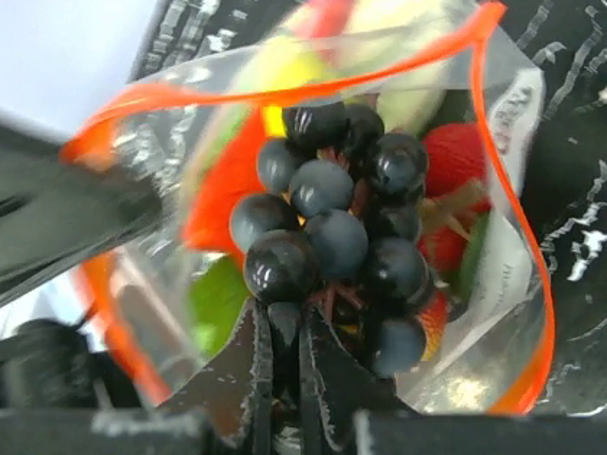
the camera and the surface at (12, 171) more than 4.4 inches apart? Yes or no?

Yes.

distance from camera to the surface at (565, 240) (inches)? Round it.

11 inches.

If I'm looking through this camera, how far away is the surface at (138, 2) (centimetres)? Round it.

57 centimetres.

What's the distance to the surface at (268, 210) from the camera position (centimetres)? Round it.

It's about 15 centimetres away.

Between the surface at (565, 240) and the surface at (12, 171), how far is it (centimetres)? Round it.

About 25 centimetres apart.

